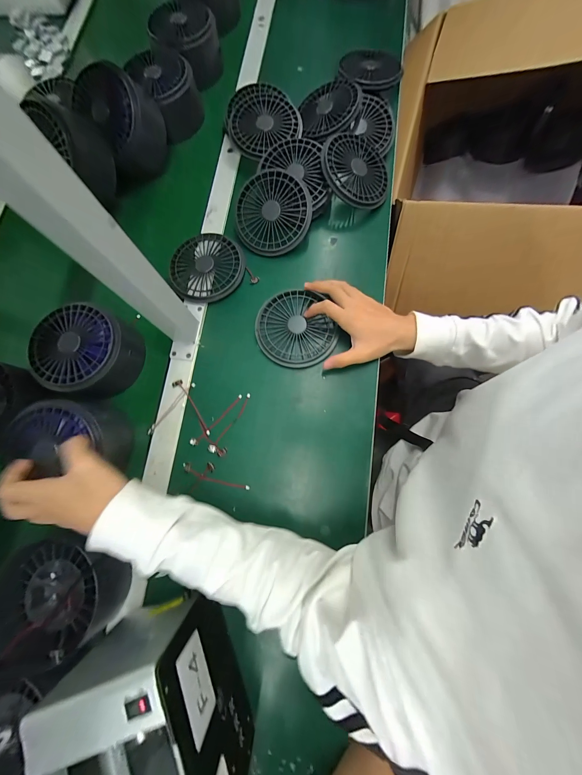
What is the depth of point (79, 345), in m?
0.387
